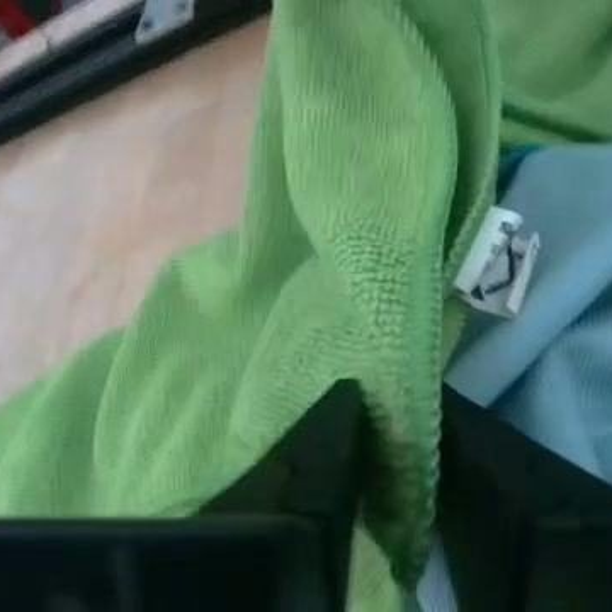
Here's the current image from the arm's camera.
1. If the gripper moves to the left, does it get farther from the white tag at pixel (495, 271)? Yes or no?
Yes
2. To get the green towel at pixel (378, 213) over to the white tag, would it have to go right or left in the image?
Right
